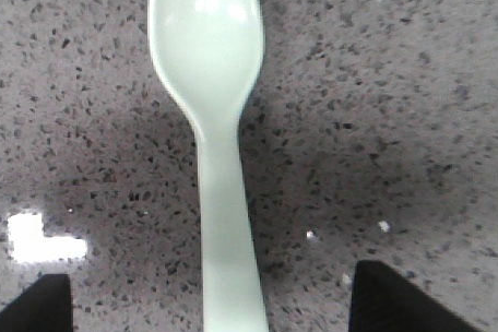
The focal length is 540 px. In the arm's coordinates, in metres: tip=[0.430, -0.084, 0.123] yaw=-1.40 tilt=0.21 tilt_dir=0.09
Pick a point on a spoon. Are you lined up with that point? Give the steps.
Spoon: pixel (205, 25)
Going straight down, the gripper lands at: (205, 246)
Offset right in the image ≈ -0.001 m
Offset up in the image ≈ 0.063 m
Image right, in the arm's axes = (cos(yaw), sin(yaw)) = (cos(-1.40), sin(-1.40)) = (0.170, -0.985)
Image up, in the arm's axes = (-sin(yaw), cos(yaw)) = (0.985, 0.170)
Move = offset right * image right + offset up * image up = -0.001 * (0.170, -0.985) + 0.063 * (0.985, 0.170) = (0.062, 0.012) m
Target = tip + move = (0.430, -0.084) + (0.062, 0.012) = (0.492, -0.072) m
Distance to move = sqrt(0.062^2 + 0.012^2) = 0.063 m
Lined up (within 0.02 m)? 0.063 >= 0.02, so no
